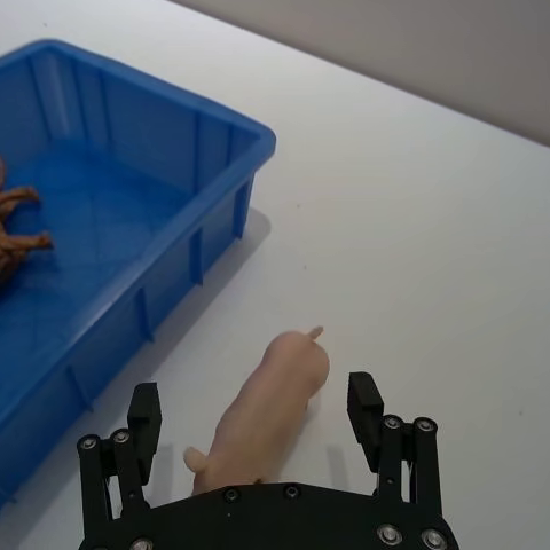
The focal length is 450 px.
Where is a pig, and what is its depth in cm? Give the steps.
Pixel: (270, 406)
Opposite edges: (238, 395), (295, 440)
Apparent size = sqrt((295 - 238)^2 + (440 - 395)^2) = 73 px
Physical size ≈ 3.1 cm
Depth = focal length * physical size / apparent size = 450 * 3.1 / 73 = 19.1 cm
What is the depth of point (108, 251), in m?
0.28
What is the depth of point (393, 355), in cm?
25.7
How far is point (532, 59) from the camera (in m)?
0.39
